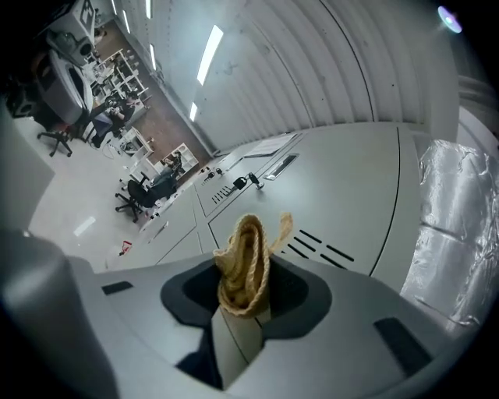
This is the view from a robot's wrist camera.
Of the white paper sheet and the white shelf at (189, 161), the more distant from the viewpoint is the white shelf.
